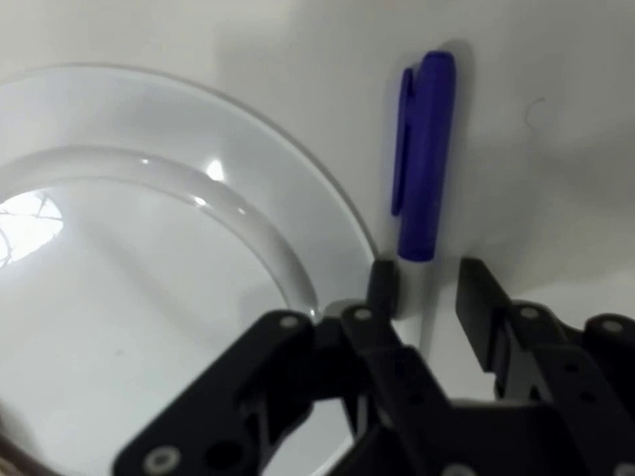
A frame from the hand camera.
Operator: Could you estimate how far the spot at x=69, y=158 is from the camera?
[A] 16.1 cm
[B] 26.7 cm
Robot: A
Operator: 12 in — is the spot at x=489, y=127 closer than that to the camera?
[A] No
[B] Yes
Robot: B
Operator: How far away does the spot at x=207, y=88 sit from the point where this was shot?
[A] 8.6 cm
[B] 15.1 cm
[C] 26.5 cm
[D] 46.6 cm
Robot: B
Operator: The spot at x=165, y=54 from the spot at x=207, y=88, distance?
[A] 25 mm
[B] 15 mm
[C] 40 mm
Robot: B
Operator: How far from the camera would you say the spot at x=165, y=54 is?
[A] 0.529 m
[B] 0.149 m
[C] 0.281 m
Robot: B
